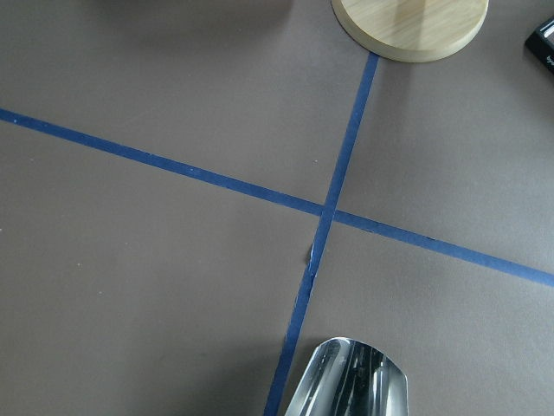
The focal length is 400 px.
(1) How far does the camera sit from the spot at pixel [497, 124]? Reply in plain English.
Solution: From the lens, the spot at pixel [497, 124] is about 0.362m away.
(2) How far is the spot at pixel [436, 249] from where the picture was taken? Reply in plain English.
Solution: The spot at pixel [436, 249] appears at a camera distance of 0.337m.
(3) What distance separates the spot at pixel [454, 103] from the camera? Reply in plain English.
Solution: In camera coordinates, the spot at pixel [454, 103] has a depth of 0.366m.
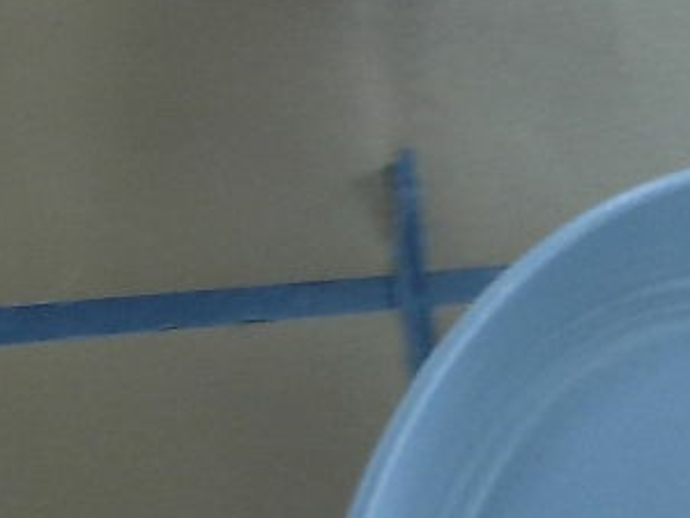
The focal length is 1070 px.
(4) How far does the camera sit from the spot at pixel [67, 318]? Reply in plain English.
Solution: From the lens, the spot at pixel [67, 318] is about 0.274m away.
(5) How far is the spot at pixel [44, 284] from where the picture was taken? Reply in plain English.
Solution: The spot at pixel [44, 284] appears at a camera distance of 0.273m.
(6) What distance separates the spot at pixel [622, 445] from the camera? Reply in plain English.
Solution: In camera coordinates, the spot at pixel [622, 445] has a depth of 0.213m.
